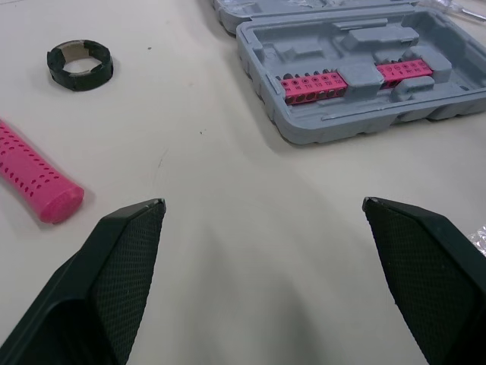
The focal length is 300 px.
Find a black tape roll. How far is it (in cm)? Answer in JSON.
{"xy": [71, 51], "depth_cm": 21.5}
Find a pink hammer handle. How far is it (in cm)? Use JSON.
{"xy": [53, 197], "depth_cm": 14.0}
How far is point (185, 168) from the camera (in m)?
0.17
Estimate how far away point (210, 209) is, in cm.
15.6
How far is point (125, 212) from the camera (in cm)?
8.1
